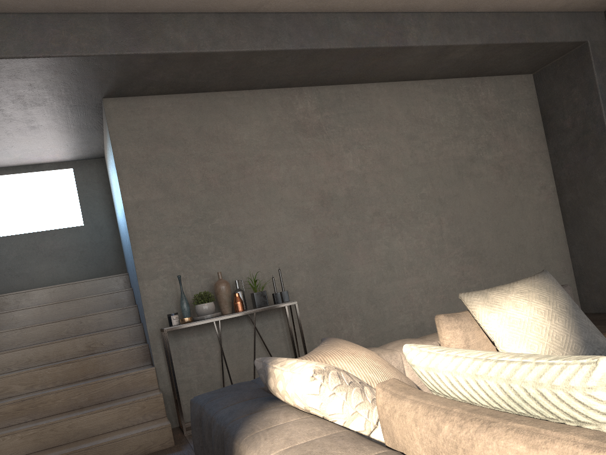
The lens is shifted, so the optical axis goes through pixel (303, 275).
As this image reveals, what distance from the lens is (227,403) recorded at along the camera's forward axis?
72.1 inches

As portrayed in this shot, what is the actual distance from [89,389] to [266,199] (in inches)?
84.6

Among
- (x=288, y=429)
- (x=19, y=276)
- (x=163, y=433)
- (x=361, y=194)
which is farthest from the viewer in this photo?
(x=19, y=276)

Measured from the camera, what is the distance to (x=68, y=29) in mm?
3529

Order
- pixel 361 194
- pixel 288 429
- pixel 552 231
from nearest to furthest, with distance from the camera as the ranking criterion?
pixel 288 429 < pixel 361 194 < pixel 552 231

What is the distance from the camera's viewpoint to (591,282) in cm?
568

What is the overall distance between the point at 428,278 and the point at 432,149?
4.36 feet

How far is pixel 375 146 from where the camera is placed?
513 centimetres

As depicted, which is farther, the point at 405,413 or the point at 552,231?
the point at 552,231

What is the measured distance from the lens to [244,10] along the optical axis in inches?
156

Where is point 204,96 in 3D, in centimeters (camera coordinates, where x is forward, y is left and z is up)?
(458, 86, 157)

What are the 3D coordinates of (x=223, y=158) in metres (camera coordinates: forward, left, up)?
(4.59, 0.69, 1.03)

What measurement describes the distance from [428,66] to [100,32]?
9.76 feet

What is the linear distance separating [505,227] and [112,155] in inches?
157

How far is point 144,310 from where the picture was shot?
14.0ft

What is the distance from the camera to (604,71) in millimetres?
5248

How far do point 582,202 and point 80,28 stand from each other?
503 centimetres

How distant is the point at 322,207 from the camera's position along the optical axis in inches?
192

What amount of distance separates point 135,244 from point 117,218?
1547 millimetres

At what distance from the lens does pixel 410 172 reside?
5237 millimetres

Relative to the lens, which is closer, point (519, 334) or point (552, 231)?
point (519, 334)

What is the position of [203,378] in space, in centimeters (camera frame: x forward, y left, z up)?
(437, 83, -86)

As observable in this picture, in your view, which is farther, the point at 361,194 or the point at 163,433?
the point at 361,194
